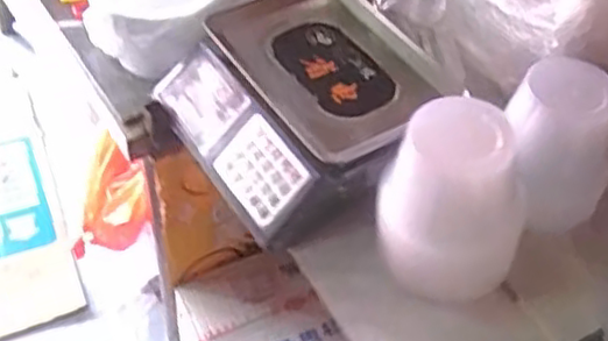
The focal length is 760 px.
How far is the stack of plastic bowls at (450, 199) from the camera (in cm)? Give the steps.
Edge pixels: (450, 96), (450, 303)
Physical span ≈ 22.9 cm
Span in pixels = 303 − 96 = 207 px
Distance from the camera = focal length × physical span / span in pixels = 760 × 22.9 / 207 = 84.1 cm
